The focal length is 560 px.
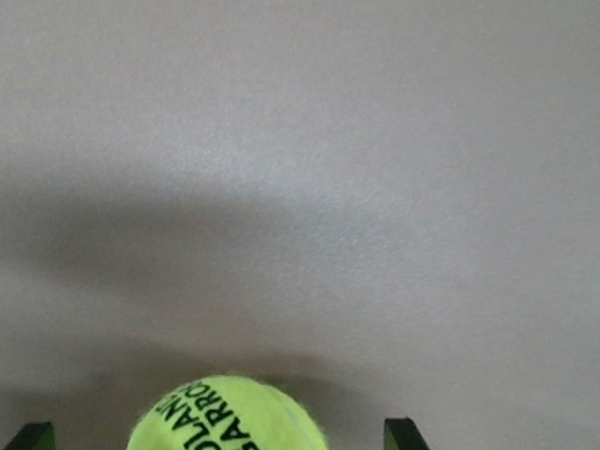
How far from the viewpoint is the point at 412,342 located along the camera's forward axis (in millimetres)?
212

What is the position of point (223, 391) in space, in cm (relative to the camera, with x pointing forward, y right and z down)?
(16.8, -2.3, 5.1)

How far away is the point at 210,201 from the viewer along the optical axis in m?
0.202

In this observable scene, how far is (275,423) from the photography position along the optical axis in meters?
0.161

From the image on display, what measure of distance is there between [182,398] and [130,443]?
0.067ft

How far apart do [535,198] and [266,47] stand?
0.381 ft

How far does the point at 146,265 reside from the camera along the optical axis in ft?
0.652

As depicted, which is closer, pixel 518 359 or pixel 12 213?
pixel 12 213

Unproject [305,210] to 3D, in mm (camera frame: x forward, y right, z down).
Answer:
(207, 2, -5)

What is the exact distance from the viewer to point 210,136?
0.202 metres

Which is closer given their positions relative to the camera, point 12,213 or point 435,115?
point 12,213

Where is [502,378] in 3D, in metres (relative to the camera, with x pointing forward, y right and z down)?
(0.216, 0.076, 0.058)

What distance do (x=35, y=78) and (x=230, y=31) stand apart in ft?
0.237

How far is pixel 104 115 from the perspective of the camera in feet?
0.646

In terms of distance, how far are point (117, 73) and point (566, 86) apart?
16.8 centimetres

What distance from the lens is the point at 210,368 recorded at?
202mm

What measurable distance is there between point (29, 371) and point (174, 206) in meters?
0.079

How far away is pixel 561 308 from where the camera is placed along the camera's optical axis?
0.721 feet

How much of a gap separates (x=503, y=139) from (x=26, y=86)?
177 mm

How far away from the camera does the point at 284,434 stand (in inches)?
6.28
